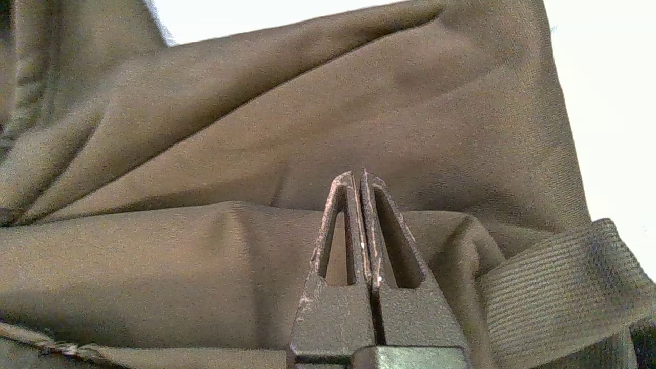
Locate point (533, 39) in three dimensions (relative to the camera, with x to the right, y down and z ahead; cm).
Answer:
(10.9, -7.8, 17.6)

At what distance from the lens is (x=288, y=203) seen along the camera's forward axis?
0.635 feet

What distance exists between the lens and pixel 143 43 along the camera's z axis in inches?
8.74

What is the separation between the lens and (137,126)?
0.188 meters

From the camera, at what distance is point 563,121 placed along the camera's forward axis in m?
0.173

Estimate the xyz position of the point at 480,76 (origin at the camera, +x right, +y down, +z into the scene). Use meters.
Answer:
(0.082, -0.060, 0.180)

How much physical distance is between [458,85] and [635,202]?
11.4 cm

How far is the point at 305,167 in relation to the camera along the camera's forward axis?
193 mm

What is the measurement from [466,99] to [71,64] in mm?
256

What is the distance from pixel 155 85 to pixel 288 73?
3.08 inches

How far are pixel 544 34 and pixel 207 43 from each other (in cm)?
19.7

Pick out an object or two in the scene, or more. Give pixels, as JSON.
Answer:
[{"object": "fabric", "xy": [205, 256]}]

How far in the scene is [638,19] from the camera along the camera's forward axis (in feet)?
0.572

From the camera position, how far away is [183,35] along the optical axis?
229 millimetres

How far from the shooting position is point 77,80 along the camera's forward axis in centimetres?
21.8
